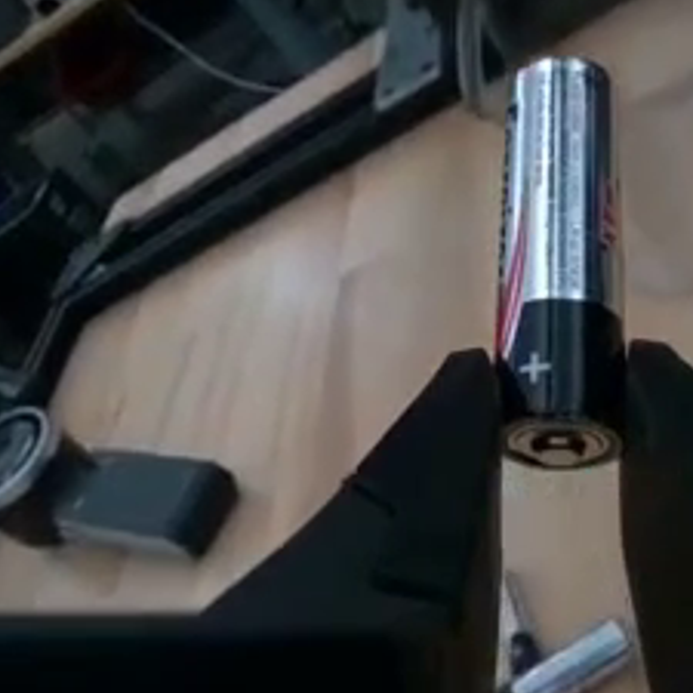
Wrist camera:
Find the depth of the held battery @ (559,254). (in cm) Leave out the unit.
11
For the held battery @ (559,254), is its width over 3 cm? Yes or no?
No.
